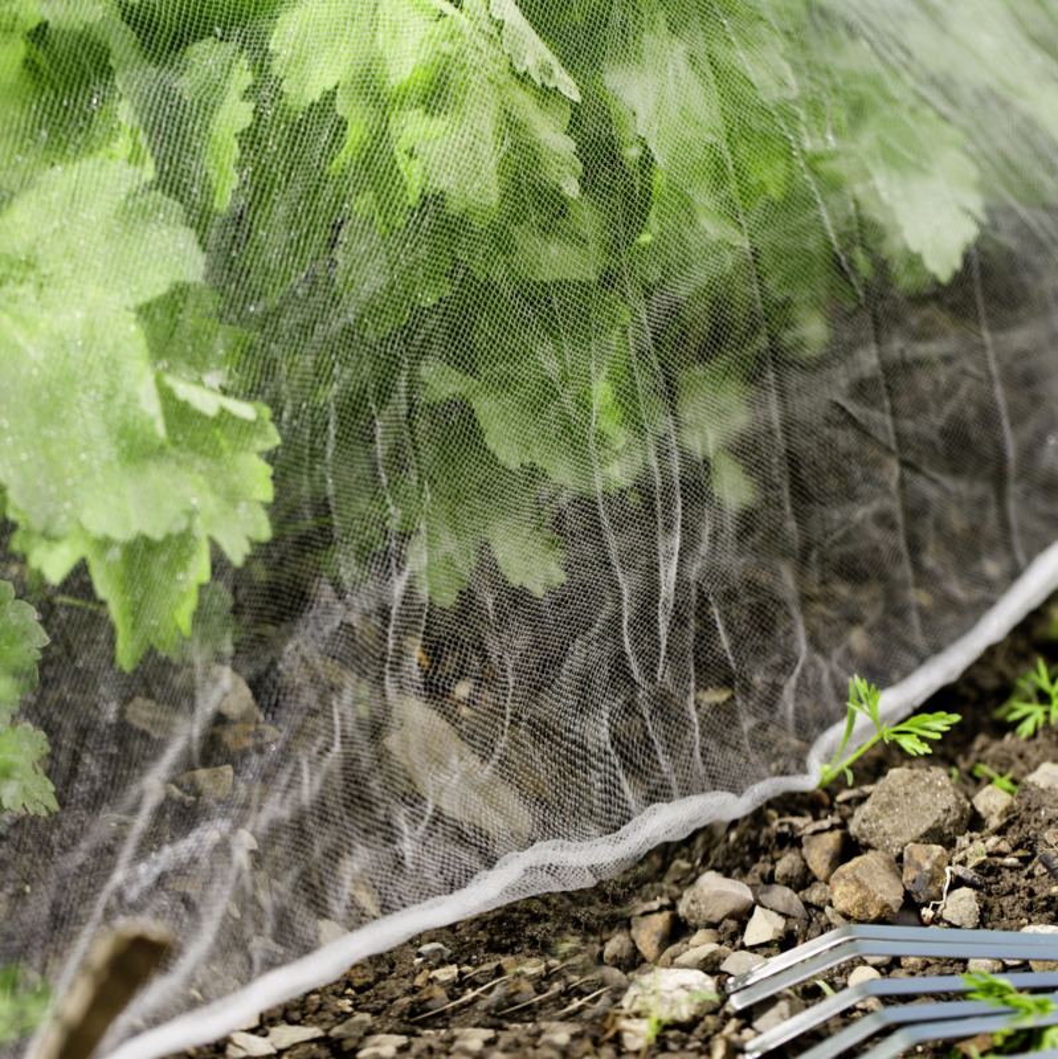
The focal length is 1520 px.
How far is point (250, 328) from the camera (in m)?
0.405
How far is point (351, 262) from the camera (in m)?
0.411
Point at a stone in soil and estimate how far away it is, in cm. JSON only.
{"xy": [911, 812], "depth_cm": 47.1}
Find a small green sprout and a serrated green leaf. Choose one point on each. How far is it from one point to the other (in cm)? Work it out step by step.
Small green sprout: pixel (894, 734), depth ≈ 48.3 cm
Serrated green leaf: pixel (555, 389), depth ≈ 44.1 cm
Gap in the image plane ≈ 15.1 cm
Depth gap = 48.3 - 44.1 = 4.2 cm
Distance = sqrt(gap in the image plane^2 + depth gap^2) = sqrt(15.1^2 + 4.2^2) = 15.7 cm
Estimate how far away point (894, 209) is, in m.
0.504
